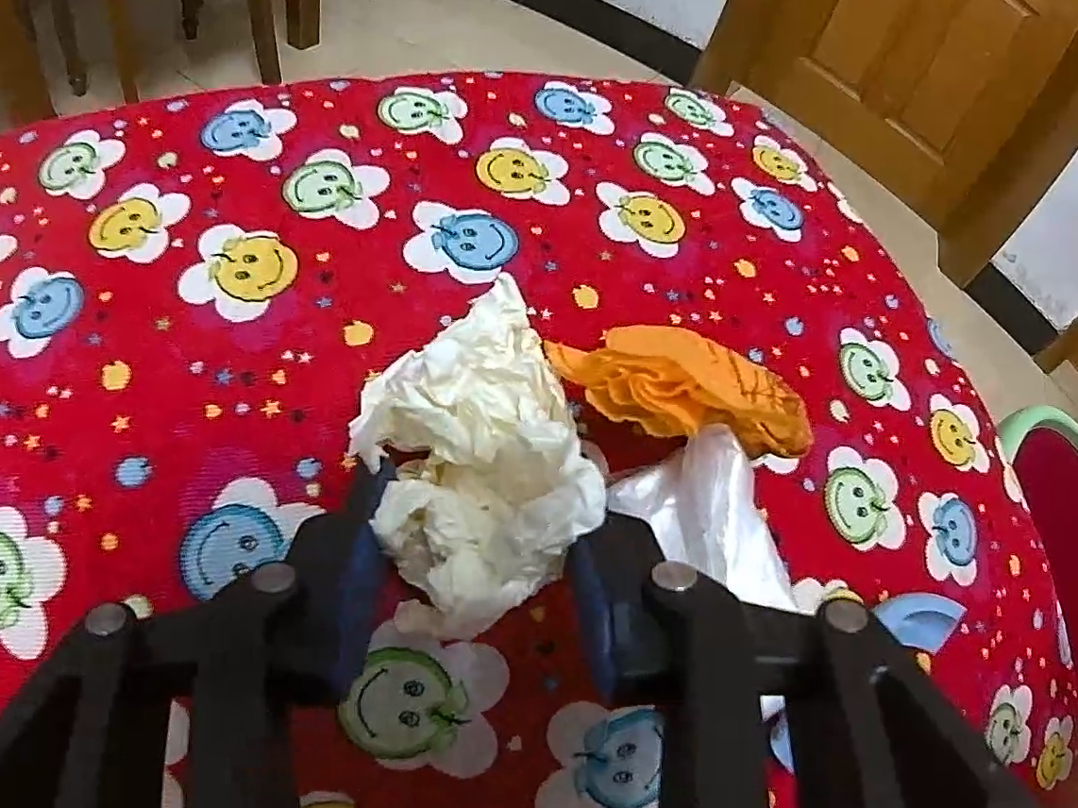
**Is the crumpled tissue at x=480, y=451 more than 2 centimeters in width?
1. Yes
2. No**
1

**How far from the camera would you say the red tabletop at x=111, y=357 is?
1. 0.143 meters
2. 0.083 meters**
1

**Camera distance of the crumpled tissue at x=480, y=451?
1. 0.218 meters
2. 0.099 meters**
2

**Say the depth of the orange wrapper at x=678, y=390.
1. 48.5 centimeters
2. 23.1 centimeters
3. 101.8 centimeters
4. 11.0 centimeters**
4

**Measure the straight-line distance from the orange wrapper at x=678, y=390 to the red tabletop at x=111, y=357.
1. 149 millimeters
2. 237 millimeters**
1

